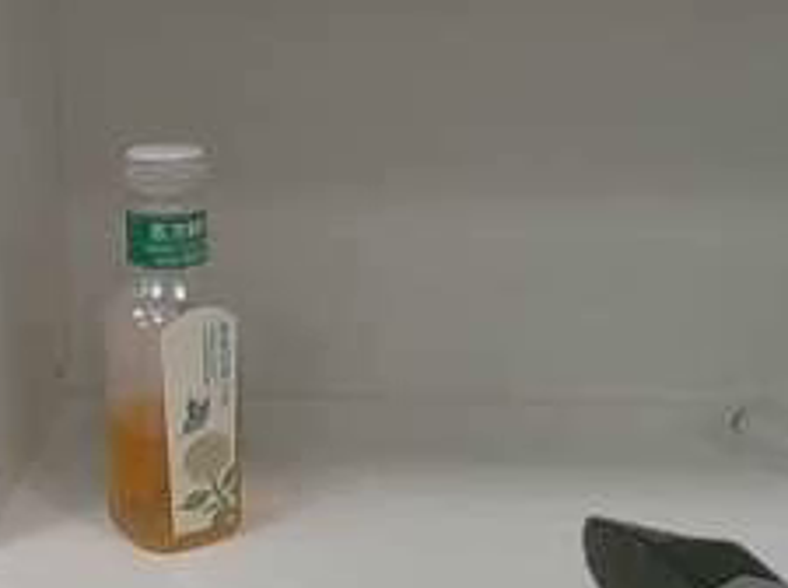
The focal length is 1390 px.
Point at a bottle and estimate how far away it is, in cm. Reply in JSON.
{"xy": [169, 341], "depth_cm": 67.2}
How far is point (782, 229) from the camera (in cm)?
85.6
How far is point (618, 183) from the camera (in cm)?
86.1
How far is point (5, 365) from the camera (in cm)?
75.3
